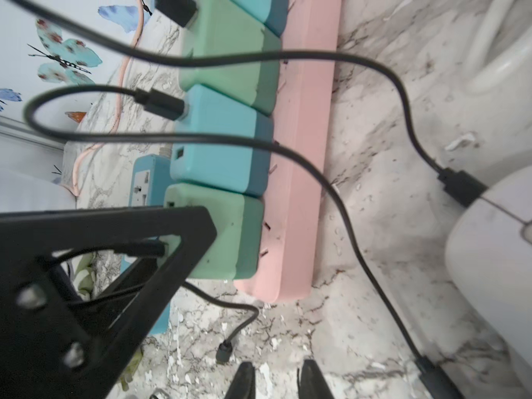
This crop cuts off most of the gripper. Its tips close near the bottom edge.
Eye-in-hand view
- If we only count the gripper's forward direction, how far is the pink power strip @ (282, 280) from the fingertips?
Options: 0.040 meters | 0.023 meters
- 0.040 meters
